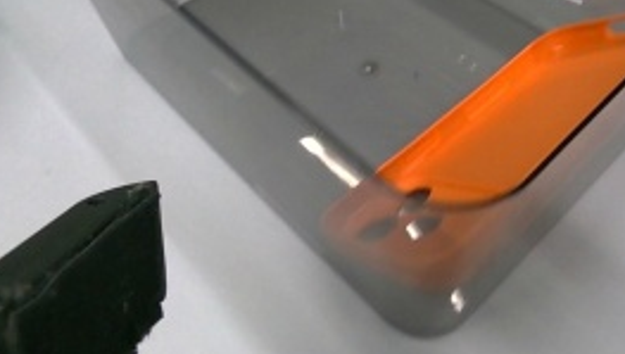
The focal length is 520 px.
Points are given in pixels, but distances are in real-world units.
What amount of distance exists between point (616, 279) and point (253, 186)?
14.7 cm

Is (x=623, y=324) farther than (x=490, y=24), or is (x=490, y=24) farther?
(x=490, y=24)

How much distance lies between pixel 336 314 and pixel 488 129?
0.342 feet

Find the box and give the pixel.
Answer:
(245, 100)

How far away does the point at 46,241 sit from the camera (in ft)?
0.231

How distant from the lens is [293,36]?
0.270m

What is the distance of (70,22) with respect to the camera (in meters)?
0.300

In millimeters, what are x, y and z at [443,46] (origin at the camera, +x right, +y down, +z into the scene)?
(66, -66, 255)

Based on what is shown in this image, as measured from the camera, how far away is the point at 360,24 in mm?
271

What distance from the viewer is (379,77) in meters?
0.249

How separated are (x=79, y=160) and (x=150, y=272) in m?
0.180

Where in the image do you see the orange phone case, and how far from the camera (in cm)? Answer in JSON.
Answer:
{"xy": [531, 119], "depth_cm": 22.1}

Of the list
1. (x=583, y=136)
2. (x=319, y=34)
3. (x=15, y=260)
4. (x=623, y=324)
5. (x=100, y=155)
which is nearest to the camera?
(x=15, y=260)

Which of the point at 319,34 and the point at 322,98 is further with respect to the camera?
the point at 319,34

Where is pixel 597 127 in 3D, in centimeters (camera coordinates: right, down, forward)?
(7.1, -1.2, 12.2)

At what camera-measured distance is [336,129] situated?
235 millimetres

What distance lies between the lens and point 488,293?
0.609 feet

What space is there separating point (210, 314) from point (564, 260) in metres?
0.135

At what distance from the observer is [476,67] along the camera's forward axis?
245 mm
